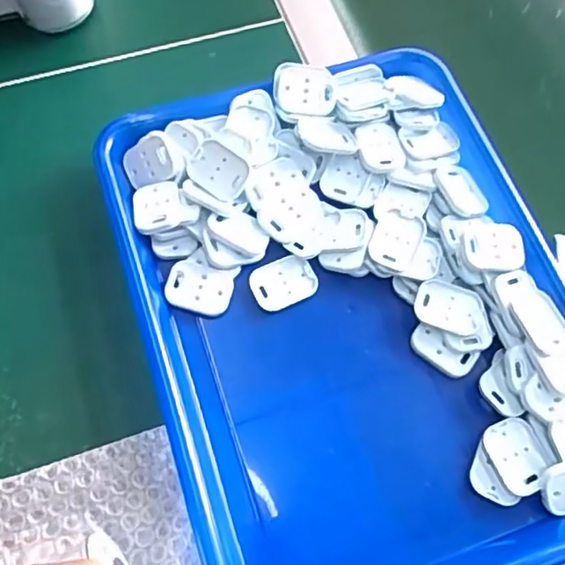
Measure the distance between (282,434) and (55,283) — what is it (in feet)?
0.573

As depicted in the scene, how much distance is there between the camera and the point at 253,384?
1.166 ft

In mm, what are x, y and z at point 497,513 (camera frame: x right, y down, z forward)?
(117, 126, 326)

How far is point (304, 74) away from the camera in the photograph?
0.393 metres

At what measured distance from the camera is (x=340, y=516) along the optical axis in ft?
1.080

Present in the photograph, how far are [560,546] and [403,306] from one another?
0.153m

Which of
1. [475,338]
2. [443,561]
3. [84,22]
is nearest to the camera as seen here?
[443,561]

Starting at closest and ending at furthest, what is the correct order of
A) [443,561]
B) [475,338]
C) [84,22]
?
[443,561]
[475,338]
[84,22]

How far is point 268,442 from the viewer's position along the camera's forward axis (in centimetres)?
34.3

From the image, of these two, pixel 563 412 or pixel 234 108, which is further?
pixel 234 108

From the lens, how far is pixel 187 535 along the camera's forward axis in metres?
0.320

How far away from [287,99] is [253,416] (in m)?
0.207

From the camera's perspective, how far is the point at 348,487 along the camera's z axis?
335 mm

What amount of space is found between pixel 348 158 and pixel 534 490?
22.6 centimetres

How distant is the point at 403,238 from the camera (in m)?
0.372

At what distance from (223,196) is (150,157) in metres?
0.054

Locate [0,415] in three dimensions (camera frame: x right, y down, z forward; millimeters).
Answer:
(-164, 78, 348)

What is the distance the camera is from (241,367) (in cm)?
35.9

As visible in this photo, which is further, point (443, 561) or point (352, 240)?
point (352, 240)

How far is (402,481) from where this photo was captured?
33.5cm

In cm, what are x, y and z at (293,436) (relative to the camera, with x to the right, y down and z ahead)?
(0.6, 8.9, 34.5)

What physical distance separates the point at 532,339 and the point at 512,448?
6.3 centimetres

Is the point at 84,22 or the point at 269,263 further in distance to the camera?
the point at 84,22
